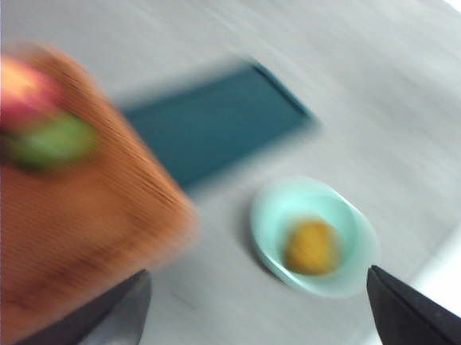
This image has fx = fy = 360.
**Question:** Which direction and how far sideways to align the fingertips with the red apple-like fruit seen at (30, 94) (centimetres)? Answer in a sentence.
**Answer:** Taken left-right from the claw, the red apple-like fruit seen at (30, 94) is located 23 centimetres left.

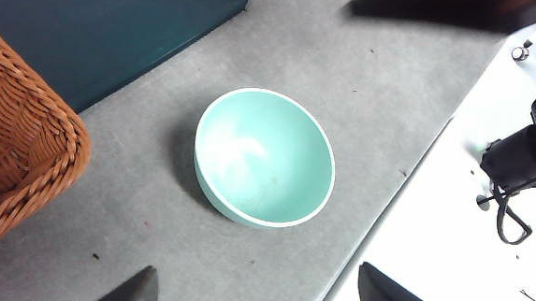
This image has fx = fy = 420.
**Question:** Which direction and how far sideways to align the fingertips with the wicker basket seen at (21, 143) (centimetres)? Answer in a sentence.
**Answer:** Taken left-right from the claw, the wicker basket seen at (21, 143) is located 17 centimetres left.

